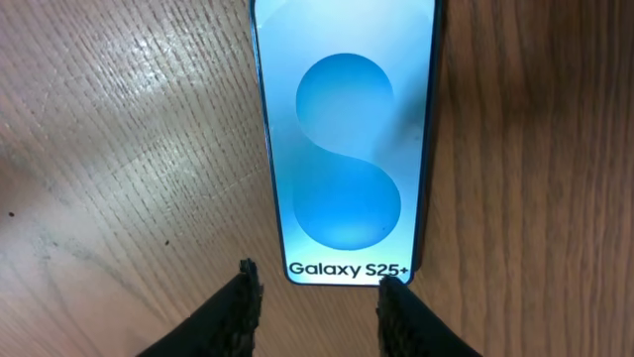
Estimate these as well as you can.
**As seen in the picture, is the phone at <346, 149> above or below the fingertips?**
above

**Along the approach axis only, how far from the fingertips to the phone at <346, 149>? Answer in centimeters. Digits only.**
7.4

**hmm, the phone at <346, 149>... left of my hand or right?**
right

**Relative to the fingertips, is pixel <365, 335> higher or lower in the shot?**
lower

